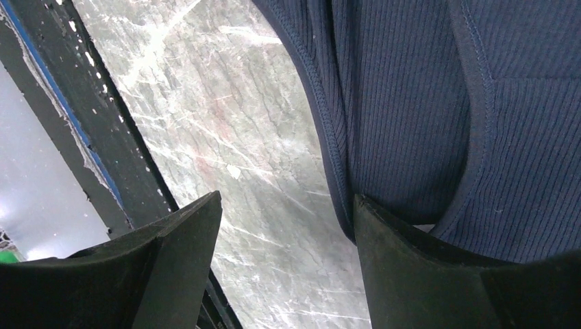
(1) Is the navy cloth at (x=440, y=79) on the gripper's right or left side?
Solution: Right.
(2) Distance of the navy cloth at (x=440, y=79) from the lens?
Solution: 11cm.
